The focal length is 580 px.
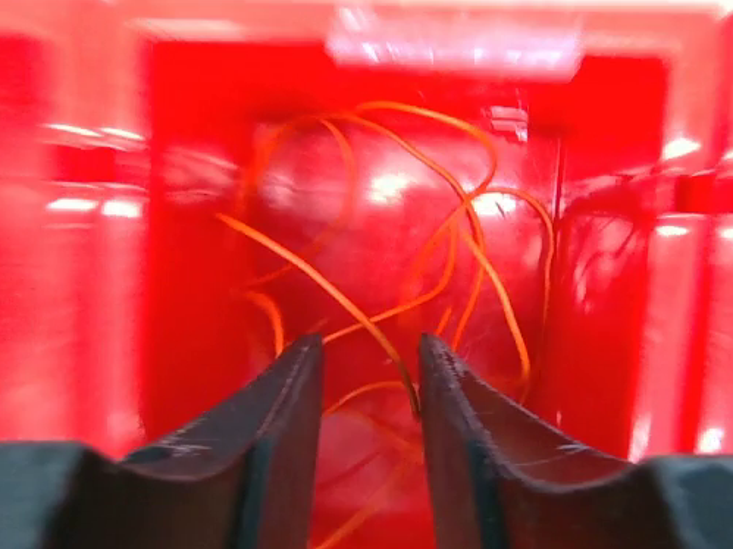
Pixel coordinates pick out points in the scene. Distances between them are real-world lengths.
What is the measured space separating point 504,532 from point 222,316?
12.0 cm

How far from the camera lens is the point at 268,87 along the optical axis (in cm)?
13.7

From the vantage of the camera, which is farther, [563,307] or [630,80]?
[563,307]

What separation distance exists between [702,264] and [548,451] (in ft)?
0.191

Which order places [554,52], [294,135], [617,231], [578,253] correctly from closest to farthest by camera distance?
[554,52] < [617,231] < [578,253] < [294,135]

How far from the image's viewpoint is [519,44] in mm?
105

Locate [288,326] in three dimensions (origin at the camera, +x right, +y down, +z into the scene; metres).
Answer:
(-0.026, 0.017, 0.193)

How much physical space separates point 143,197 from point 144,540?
0.083 meters

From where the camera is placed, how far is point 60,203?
0.384ft

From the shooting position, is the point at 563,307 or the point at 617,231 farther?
the point at 563,307

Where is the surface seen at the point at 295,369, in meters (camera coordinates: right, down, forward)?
(-0.014, 0.019, 0.116)

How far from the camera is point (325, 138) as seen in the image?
0.186 meters

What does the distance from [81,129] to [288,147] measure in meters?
0.080

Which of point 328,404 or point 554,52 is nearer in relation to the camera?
point 554,52

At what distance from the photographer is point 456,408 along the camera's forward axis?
9.4 centimetres

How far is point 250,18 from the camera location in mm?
110

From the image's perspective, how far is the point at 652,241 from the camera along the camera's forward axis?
109mm

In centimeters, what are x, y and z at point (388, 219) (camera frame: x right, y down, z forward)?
(0.7, -1.8, 18.8)

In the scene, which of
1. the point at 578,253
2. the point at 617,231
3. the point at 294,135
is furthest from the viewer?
the point at 294,135

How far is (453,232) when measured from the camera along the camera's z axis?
18.6cm

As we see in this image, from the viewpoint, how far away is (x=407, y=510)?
0.196 metres

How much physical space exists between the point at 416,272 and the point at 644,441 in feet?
0.301

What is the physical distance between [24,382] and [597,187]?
0.657 feet
